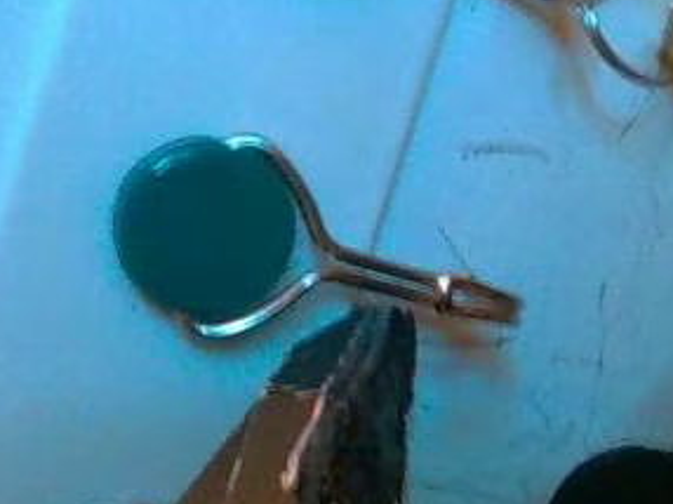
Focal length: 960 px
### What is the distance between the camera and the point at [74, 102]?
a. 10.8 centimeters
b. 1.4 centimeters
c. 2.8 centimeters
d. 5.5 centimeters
a. 10.8 centimeters

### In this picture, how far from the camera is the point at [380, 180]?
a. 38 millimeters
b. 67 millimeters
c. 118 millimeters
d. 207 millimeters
c. 118 millimeters

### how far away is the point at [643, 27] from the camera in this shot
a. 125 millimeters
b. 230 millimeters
a. 125 millimeters

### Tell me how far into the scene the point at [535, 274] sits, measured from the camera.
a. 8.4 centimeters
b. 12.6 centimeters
b. 12.6 centimeters

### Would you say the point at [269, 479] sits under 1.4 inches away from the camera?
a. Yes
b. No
b. No

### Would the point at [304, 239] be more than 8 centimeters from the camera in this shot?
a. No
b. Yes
b. Yes

